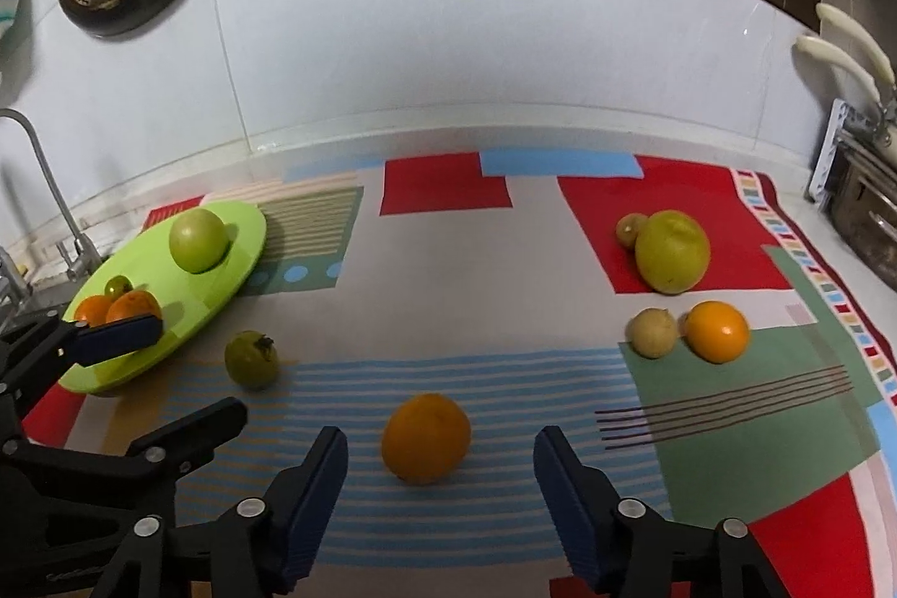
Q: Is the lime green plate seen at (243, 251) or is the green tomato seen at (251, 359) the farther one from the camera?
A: the lime green plate
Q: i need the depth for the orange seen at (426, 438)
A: 13.3 cm
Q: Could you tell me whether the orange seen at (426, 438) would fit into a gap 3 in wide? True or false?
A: true
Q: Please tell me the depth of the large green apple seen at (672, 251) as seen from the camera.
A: 18.5 cm
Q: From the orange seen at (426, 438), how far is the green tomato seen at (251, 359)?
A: 9.8 cm
